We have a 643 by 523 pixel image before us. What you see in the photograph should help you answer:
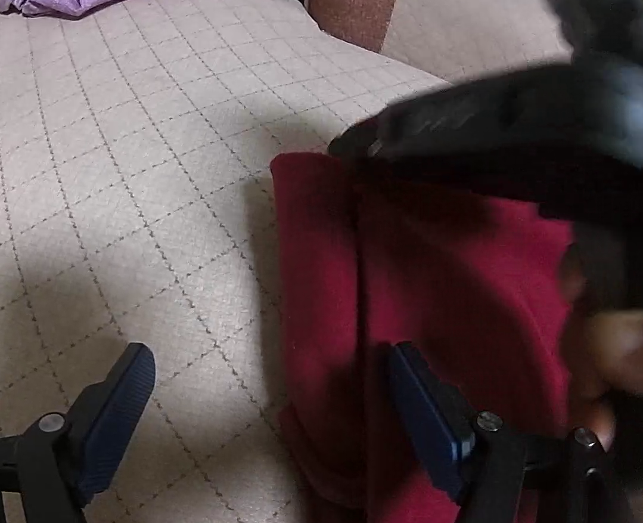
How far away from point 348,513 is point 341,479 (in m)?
0.018

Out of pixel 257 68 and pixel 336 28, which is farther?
pixel 336 28

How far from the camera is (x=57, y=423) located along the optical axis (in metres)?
0.062

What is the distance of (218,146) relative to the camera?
0.677ft

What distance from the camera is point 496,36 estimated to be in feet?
1.262

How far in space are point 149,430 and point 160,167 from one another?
137 mm

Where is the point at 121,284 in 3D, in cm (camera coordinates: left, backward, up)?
(8.6, -14.2, -1.0)

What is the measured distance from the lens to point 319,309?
0.129 metres

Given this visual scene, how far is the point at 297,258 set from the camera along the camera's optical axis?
0.137m

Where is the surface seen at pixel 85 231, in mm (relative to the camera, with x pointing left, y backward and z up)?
(111, -148, 14)

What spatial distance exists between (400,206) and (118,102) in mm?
193

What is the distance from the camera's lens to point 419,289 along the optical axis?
143 millimetres

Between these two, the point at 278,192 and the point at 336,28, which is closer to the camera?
the point at 278,192

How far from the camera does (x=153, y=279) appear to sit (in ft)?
0.488

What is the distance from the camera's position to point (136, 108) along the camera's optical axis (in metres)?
0.203

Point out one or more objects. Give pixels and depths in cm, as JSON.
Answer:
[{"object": "red garment", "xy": [443, 290], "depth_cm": 14.4}]

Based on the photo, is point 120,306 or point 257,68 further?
point 257,68

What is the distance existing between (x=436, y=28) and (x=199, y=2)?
11.35 inches
